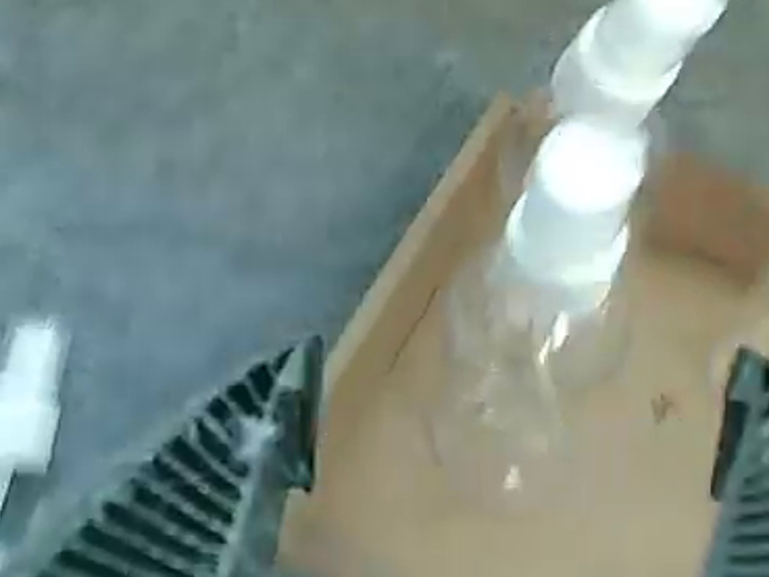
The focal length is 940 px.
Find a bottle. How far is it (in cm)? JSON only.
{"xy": [540, 305], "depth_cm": 18.2}
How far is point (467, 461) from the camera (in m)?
0.270
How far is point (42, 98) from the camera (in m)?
0.344
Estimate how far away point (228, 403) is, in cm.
10.5
